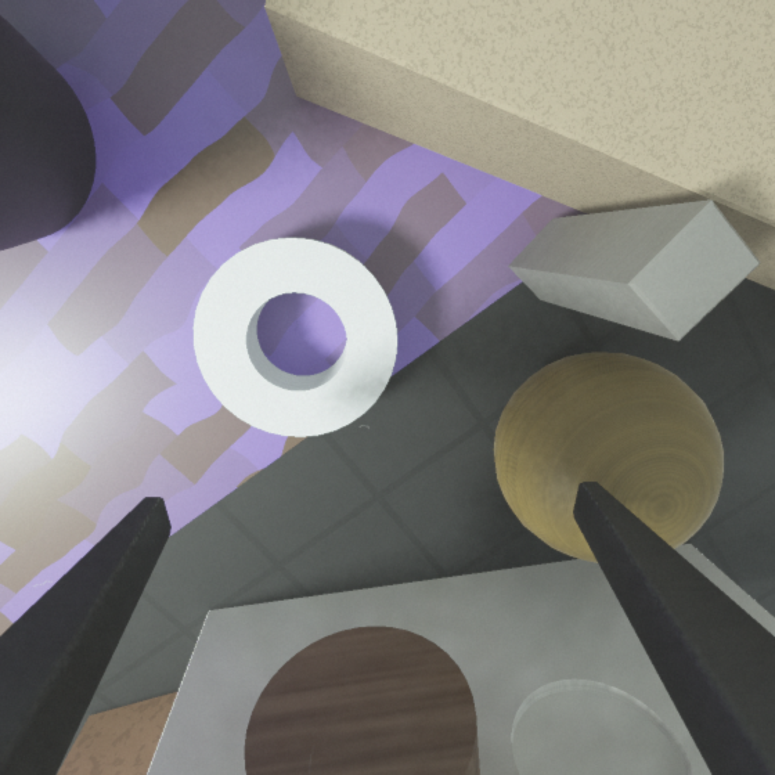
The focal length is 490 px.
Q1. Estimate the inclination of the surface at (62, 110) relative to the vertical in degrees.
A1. 9

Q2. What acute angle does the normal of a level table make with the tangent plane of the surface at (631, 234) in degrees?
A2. 0

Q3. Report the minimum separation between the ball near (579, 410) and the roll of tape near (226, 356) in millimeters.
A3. 39

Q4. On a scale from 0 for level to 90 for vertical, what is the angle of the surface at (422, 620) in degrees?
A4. 90

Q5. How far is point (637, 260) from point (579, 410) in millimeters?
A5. 46

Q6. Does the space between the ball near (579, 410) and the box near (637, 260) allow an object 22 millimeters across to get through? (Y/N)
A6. N

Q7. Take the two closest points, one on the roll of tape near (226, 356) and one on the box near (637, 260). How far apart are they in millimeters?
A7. 44

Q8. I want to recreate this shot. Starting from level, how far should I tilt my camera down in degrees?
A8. 73

